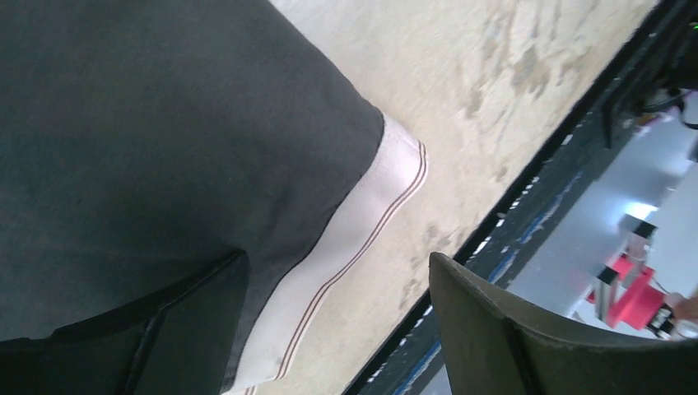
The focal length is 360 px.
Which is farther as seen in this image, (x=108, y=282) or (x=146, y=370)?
(x=108, y=282)

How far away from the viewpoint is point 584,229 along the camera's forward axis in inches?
17.63

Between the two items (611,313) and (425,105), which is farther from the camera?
(611,313)

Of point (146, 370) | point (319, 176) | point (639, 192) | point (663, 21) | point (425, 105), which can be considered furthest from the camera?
point (639, 192)

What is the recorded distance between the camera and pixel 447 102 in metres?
0.184

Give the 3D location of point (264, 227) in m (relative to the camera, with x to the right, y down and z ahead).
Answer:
(-0.035, 0.011, 0.141)

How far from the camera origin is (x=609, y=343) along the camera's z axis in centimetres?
5.0

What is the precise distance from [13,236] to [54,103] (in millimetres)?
40

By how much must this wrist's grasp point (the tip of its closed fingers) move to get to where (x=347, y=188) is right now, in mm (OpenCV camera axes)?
(5, -29, 4)

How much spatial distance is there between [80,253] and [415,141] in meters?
0.136

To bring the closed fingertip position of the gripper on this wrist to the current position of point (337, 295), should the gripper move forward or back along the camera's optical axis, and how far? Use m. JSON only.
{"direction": "forward", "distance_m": 0.060}

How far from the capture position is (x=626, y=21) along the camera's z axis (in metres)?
0.265

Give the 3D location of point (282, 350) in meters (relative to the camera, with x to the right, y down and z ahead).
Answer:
(-0.035, 0.076, 0.177)

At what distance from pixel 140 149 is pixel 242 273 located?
60mm

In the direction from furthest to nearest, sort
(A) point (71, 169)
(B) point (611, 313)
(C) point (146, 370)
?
(B) point (611, 313)
(A) point (71, 169)
(C) point (146, 370)

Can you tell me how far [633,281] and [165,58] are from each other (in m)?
1.077

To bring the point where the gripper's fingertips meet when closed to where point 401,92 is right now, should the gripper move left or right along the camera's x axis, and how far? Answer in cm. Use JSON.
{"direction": "right", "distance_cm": 2.9}

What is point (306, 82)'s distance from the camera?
0.401 feet

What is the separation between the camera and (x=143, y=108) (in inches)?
3.89

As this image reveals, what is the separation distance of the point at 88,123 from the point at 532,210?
0.323 meters

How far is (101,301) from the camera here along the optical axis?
12.1 centimetres

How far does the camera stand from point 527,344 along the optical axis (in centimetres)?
6.5

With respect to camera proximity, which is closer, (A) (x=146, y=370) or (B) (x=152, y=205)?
(A) (x=146, y=370)

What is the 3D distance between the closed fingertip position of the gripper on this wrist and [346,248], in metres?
0.022

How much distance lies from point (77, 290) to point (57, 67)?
7.1 cm

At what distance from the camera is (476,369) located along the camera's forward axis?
0.297ft

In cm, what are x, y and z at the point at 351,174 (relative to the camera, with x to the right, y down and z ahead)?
(-0.1, -1.0, 15.0)
